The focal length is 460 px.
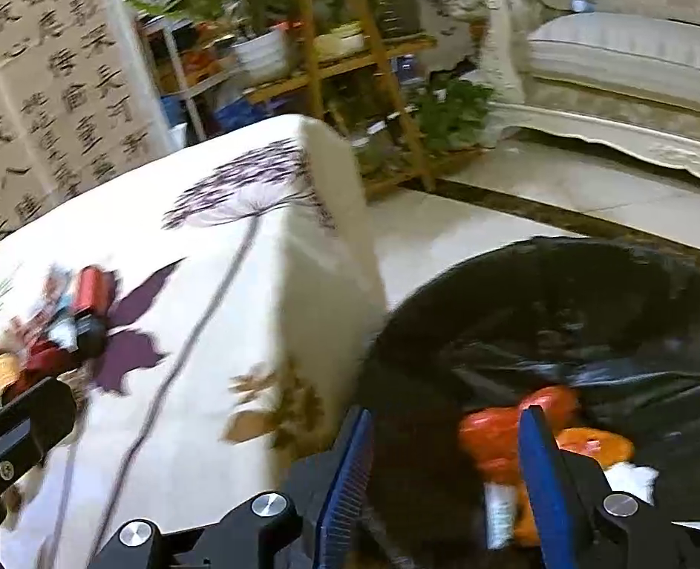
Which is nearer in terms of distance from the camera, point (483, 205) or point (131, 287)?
point (131, 287)

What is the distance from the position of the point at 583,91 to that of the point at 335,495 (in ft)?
4.883

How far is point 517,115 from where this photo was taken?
143.2 centimetres

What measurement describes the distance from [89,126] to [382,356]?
1.036 m

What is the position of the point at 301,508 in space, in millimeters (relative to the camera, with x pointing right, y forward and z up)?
(-11, 79, -41)

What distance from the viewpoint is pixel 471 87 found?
134.1 centimetres

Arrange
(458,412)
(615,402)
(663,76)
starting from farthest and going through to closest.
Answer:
(663,76)
(458,412)
(615,402)

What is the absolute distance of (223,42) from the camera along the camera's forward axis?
1.330 metres

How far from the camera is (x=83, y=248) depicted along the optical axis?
1.163ft

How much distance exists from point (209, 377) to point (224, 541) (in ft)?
0.421

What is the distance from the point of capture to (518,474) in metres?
0.250

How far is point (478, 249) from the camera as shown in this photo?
118.2cm

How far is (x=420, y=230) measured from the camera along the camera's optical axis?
4.295 feet

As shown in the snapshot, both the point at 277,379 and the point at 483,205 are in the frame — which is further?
the point at 483,205

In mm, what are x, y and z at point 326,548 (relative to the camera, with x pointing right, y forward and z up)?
(-6, 69, -45)

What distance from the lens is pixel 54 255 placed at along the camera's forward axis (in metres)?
0.371

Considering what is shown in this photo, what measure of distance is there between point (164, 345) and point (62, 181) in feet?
3.250

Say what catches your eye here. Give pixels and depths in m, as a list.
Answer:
- small tube (497, 517): 0.247 m
